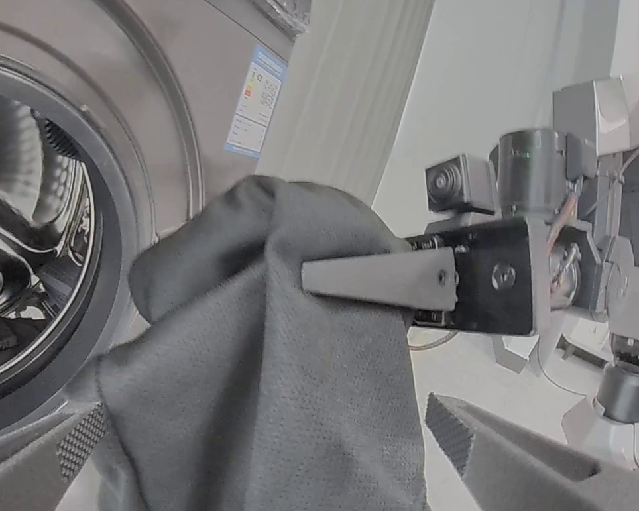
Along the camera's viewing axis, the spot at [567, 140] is 20 centimetres out.
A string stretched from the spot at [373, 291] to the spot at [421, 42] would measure 261 centimetres.
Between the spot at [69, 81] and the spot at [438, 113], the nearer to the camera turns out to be the spot at [69, 81].
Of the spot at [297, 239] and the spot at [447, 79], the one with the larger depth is the spot at [447, 79].
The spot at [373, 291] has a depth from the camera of 14 centimetres.
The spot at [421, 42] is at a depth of 215 centimetres.
